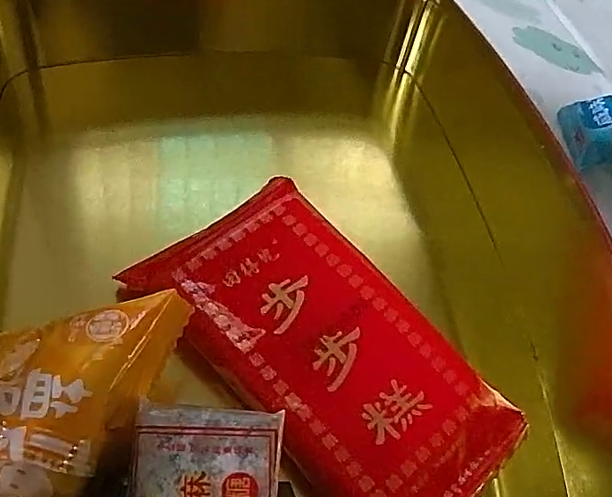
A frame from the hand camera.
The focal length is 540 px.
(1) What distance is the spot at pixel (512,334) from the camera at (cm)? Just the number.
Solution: 16.6
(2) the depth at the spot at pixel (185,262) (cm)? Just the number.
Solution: 14.1
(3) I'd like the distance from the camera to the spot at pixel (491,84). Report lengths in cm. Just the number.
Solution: 17.6
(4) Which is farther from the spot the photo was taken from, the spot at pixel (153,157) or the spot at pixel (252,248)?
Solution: spot at pixel (153,157)
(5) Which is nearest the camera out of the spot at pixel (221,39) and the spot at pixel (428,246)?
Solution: spot at pixel (428,246)
